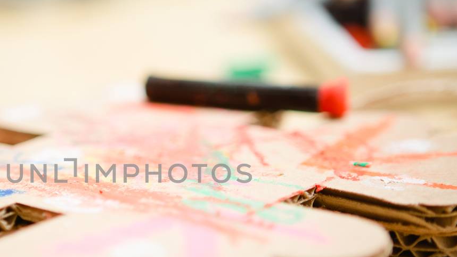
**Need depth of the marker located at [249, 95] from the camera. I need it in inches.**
14.1in, roughly.

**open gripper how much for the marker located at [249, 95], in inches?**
About 0.4in, judging by the image.

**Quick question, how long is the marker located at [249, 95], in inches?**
Maybe 3.0in.

